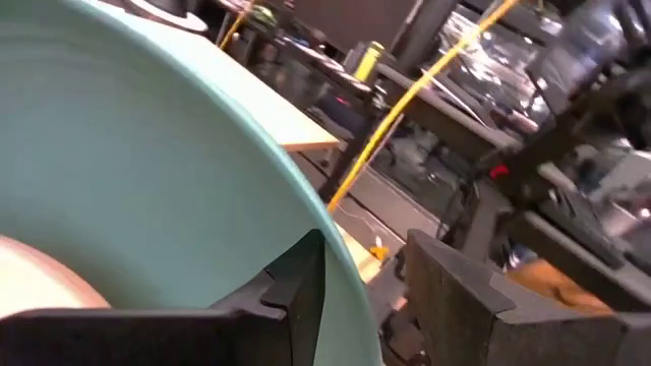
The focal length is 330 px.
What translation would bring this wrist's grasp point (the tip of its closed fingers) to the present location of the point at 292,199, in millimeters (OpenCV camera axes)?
(-24, -14, 14)

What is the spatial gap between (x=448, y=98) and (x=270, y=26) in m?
1.79

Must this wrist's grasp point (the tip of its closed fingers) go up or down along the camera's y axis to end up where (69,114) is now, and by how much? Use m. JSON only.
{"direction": "up", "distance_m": 0.049}

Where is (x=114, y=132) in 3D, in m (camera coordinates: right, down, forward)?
(-0.090, -0.022, 0.137)

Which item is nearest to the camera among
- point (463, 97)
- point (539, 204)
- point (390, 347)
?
point (390, 347)

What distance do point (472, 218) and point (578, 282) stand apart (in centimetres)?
31.5

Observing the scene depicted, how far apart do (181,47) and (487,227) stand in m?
1.07

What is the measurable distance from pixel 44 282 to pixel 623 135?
1.361 feet

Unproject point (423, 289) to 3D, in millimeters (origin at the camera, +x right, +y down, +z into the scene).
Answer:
(26, 28, 88)

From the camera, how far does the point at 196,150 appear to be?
0.434 feet

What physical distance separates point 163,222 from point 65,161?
0.05 meters

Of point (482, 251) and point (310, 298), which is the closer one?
point (310, 298)

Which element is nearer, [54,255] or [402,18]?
[54,255]

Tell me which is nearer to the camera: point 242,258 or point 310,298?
point 310,298

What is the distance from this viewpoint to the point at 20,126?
0.446ft

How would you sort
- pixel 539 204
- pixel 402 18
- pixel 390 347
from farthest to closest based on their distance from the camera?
pixel 402 18
pixel 539 204
pixel 390 347

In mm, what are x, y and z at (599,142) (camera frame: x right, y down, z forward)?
(262, -41, 314)

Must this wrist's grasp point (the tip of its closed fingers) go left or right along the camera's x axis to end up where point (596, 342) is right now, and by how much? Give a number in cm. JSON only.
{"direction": "right", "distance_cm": 2.0}

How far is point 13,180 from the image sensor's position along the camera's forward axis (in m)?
0.14

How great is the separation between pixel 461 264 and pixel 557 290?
1259 mm

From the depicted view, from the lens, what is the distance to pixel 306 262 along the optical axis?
0.253 ft

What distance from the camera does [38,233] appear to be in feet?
0.51

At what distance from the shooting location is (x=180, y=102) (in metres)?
0.12

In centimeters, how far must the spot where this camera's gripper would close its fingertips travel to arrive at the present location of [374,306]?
37.0

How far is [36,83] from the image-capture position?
0.423ft

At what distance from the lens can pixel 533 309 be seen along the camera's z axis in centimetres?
5.7

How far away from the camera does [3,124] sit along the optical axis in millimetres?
134
